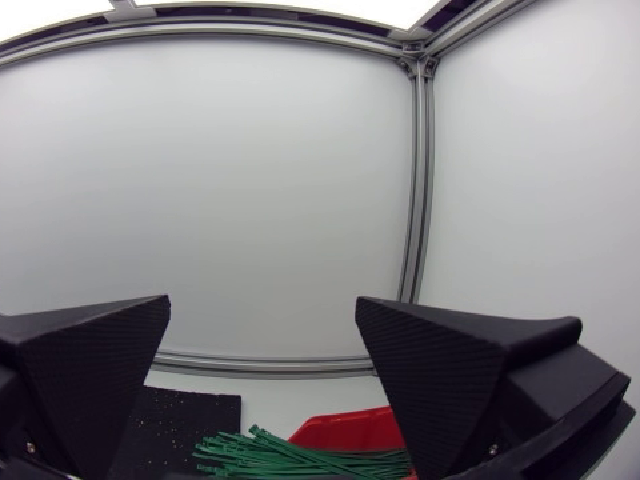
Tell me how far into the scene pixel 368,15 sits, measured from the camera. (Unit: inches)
The depth is 19.0 inches.
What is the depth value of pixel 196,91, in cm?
That's 53.7 centimetres.
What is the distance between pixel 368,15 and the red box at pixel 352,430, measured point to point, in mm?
I'd say 725 millimetres.
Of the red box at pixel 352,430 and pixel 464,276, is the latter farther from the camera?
Yes
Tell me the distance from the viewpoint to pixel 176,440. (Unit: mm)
The depth is 371 millimetres.
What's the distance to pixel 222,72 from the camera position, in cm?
That's 54.2 centimetres.
